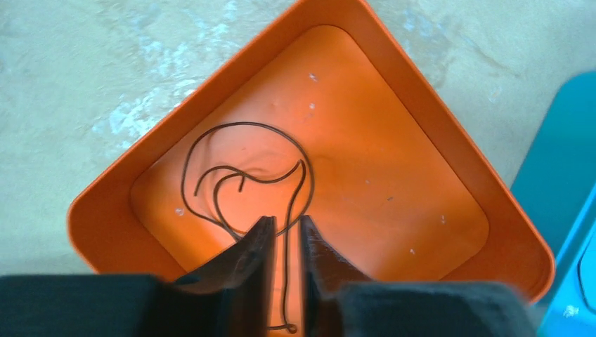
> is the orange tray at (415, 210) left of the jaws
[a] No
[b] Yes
[a] No
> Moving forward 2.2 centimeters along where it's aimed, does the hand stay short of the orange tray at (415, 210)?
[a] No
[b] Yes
[b] Yes
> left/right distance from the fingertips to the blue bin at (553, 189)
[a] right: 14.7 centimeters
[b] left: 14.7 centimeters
[a] right: 14.7 centimeters
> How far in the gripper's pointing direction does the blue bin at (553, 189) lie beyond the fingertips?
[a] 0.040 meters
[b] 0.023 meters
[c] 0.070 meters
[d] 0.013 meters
[b] 0.023 meters
